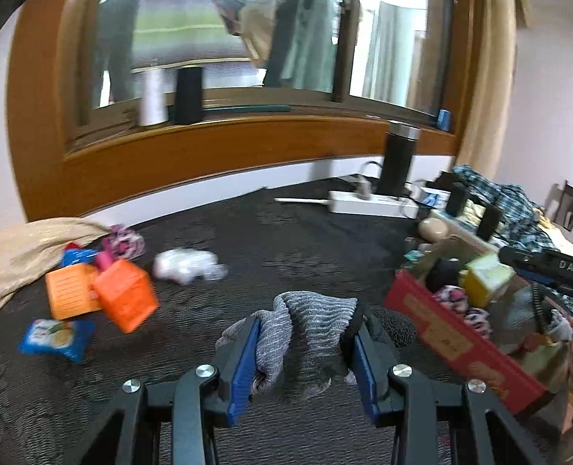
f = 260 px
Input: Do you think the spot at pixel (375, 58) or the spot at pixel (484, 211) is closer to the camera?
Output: The spot at pixel (484, 211).
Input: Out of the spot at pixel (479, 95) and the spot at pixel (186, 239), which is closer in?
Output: The spot at pixel (186, 239).
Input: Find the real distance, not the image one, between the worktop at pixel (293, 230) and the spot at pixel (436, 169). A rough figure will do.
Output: 1008 mm.
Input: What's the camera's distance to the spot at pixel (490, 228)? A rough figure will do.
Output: 367 mm.
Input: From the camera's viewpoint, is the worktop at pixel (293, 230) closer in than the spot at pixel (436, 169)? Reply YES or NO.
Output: YES.
